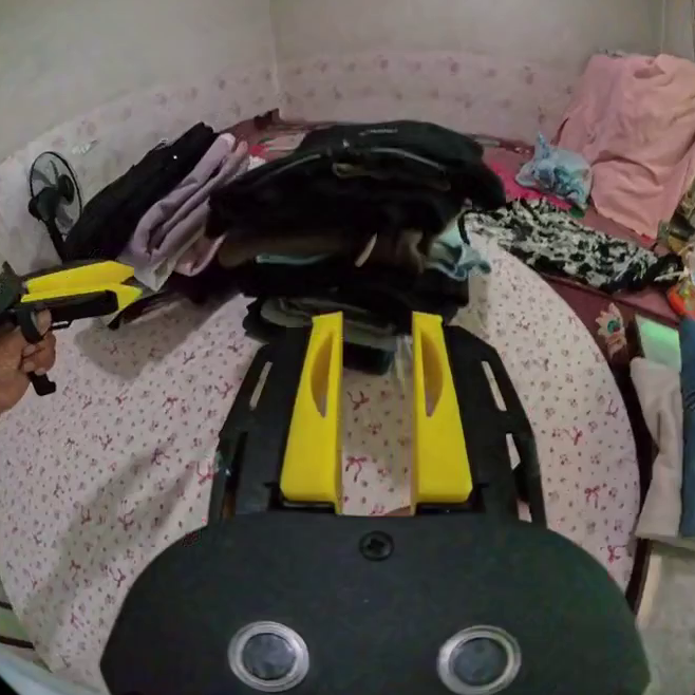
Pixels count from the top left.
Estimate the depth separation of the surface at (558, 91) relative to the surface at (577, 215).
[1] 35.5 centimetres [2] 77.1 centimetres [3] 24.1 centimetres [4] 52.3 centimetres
1
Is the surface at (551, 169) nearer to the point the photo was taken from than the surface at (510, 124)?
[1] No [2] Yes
2
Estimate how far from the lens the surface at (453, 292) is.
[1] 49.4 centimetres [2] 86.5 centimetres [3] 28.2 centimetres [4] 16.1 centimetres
3
